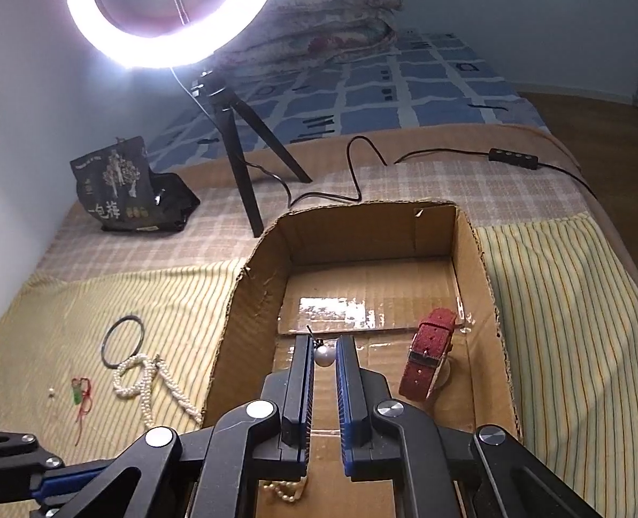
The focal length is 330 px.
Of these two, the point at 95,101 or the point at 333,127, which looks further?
the point at 95,101

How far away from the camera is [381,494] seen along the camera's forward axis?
16.8 centimetres

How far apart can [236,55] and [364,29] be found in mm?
434

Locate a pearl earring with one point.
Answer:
(323, 357)

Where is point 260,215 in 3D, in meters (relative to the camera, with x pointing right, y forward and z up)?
(-0.075, 0.417, 0.056)

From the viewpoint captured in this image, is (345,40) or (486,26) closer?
(345,40)

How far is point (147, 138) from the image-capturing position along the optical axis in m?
0.87

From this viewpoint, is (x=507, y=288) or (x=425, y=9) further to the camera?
(x=425, y=9)

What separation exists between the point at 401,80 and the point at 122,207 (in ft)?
2.21

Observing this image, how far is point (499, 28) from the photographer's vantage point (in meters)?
1.07

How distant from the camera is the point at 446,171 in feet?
1.26

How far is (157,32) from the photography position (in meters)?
0.26

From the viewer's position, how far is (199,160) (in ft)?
2.04

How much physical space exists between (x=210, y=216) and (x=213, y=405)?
31.2 cm

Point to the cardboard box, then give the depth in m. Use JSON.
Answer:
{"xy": [481, 281], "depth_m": 0.202}

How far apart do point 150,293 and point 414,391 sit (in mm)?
322

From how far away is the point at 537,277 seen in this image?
9.60 inches

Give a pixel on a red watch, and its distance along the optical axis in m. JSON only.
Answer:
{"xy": [430, 351], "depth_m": 0.176}

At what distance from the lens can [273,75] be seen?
0.98m

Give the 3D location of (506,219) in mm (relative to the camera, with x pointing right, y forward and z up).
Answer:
(196, 304, 41)
